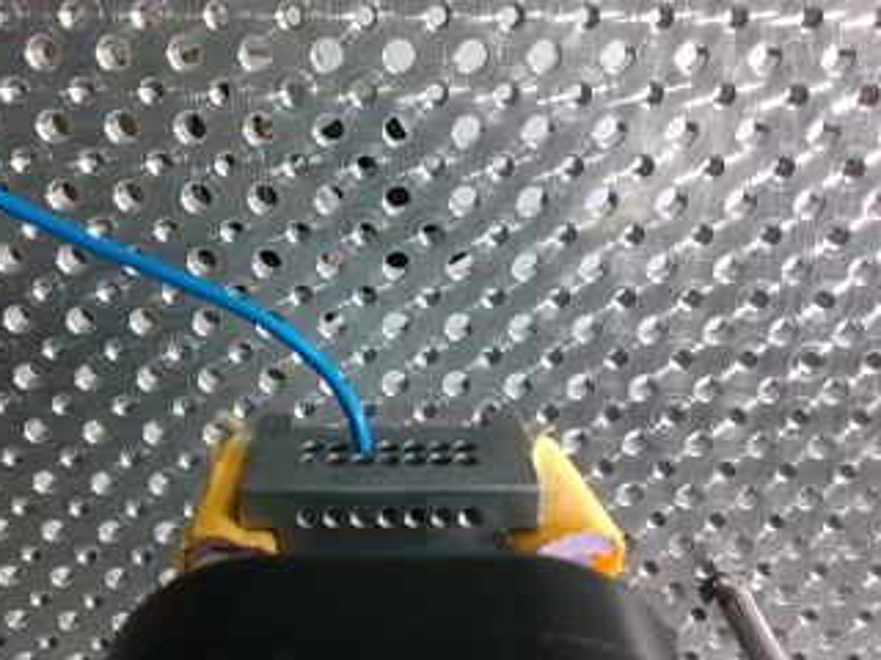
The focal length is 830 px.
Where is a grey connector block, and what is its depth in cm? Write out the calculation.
Location: (425, 496)
Opposite edges: (243, 482), (538, 482)
Size in the image = 538 - 243 = 295 px
Actual size: about 4.2 cm
Depth = focal length * actual size / size in the image = 830 * 4.2 / 295 = 11.8 cm
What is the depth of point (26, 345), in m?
0.27
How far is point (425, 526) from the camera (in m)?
0.12
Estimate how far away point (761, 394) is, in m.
0.27
